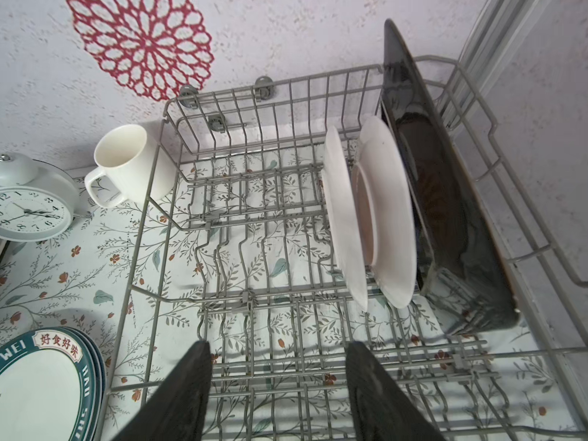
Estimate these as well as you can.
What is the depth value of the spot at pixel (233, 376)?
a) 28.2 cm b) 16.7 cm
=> a)
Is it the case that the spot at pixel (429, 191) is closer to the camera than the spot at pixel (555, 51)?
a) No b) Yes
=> b)
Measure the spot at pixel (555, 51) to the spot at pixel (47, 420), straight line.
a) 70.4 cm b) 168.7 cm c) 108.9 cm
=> a)
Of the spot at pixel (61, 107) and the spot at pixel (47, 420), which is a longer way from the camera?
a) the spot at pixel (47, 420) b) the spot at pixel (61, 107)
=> b)
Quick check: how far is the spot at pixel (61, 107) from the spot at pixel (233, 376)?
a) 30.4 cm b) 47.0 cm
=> b)
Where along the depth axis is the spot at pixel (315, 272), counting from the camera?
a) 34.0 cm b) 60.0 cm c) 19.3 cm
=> a)
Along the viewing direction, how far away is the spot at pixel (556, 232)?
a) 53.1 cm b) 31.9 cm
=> b)
